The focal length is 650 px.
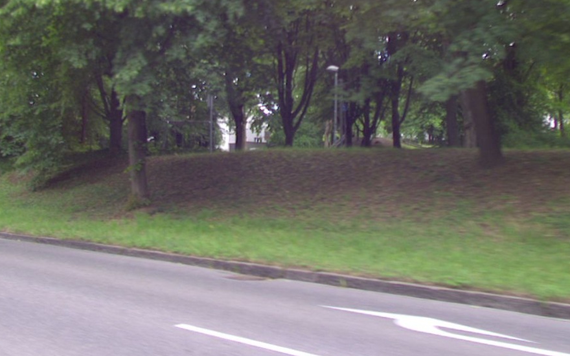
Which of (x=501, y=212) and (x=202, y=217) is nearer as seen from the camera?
(x=501, y=212)

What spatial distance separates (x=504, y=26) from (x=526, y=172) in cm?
377

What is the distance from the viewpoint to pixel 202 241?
12.4m

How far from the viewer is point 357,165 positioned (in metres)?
17.0

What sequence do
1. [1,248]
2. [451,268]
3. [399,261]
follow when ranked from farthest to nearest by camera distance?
[1,248], [399,261], [451,268]

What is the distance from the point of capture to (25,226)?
16308 mm

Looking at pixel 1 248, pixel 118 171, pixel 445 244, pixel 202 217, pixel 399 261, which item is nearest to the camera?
pixel 399 261

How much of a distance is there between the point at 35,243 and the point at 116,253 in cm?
309

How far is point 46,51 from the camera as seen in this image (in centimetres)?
1850

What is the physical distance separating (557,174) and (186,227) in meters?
7.83

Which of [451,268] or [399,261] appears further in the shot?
[399,261]

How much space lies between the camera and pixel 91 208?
19.0 metres

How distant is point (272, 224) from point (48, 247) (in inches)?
193

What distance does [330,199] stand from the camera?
15.3 m

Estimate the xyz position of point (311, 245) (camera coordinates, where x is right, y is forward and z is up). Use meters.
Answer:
(0.48, 11.67, -1.18)

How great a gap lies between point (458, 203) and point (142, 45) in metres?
7.36

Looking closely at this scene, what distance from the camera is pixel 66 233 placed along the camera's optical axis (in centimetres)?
1427

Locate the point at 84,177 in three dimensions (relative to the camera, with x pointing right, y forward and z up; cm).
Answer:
(-744, 2374, 1)

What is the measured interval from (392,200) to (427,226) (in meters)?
1.81

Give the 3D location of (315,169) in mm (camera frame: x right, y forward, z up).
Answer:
(819, 17520, 228)

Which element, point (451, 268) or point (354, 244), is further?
point (354, 244)

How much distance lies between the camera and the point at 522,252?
995 cm

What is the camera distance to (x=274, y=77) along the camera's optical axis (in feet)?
55.3
